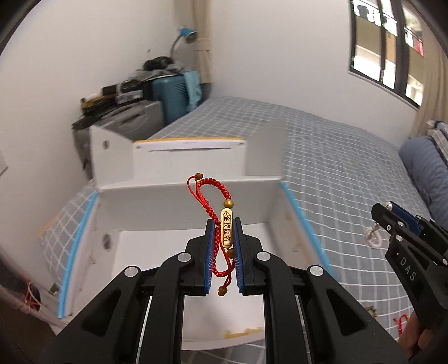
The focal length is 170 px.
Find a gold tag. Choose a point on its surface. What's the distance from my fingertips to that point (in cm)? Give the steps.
Where the fingertips would meet: at (222, 229), depth ~ 13.1 cm
Gold tag: at (226, 212), depth ~ 12.4 cm
Forward = object depth - fingertip depth = 12.4 - 13.1 = -0.7 cm
Right of the fingertips ~ 0.3 cm
Down from the fingertips ~ -1.4 cm
Straight-line distance = sqrt(forward**2 + right**2 + down**2) = sqrt((-0.7)**2 + 0.3**2 + (-1.4)**2) = 1.6 cm
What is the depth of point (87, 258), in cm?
17.8
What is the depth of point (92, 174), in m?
0.654
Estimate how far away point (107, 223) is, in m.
0.265
